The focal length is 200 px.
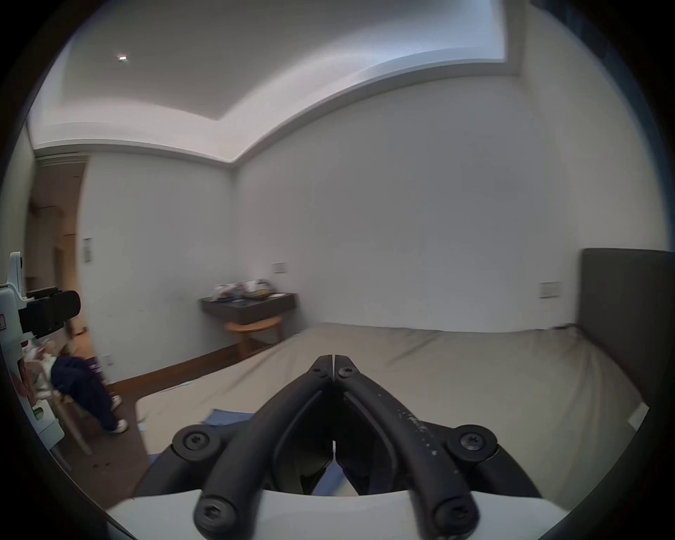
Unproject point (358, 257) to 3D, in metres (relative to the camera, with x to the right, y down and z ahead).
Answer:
(0.153, -0.097, 1.441)

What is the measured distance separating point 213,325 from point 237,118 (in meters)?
2.308

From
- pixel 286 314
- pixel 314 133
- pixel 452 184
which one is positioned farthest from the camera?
pixel 286 314

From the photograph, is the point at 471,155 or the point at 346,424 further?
the point at 471,155

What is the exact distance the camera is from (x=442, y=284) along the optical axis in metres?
1.150

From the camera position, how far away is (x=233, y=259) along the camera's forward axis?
7.299ft

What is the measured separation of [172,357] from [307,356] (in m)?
1.663

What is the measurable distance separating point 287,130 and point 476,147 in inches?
65.60

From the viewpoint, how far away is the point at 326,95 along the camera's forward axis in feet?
4.206

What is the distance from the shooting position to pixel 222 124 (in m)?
1.567

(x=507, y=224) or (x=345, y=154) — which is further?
(x=345, y=154)

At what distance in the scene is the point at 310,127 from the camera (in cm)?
153.5

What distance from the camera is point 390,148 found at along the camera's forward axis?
1215 mm

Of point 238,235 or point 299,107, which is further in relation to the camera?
point 238,235

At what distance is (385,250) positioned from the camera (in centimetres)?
132.8

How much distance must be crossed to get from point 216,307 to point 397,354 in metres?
1.541

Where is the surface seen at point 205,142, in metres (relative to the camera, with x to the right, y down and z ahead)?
(-1.592, -1.533, 1.726)

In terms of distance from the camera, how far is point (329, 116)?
4.686ft

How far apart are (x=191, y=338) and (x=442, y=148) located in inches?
110.50

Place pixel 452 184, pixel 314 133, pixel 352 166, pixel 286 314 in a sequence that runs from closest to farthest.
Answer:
pixel 452 184 < pixel 352 166 < pixel 314 133 < pixel 286 314

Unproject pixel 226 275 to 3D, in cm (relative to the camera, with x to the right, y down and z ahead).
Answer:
(-132.2, 6.2, 214.3)

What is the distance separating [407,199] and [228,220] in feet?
6.726

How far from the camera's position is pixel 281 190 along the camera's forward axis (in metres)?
1.780
